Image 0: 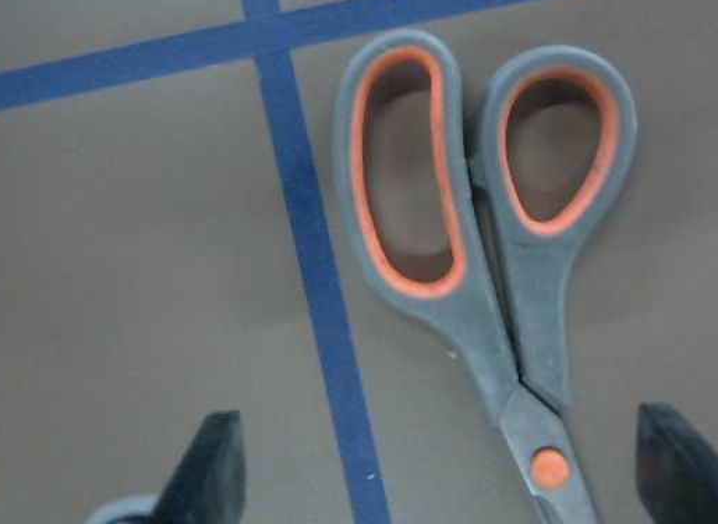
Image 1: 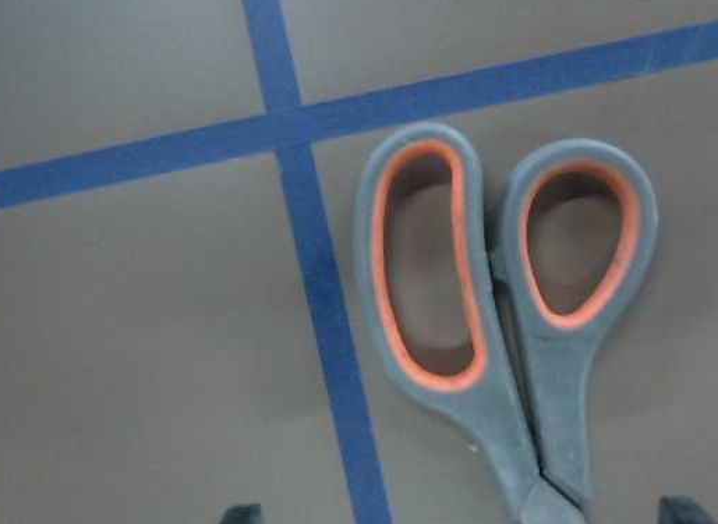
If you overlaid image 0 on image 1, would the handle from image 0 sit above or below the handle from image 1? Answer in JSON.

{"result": "above"}

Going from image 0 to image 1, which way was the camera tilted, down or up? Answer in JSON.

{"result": "up"}

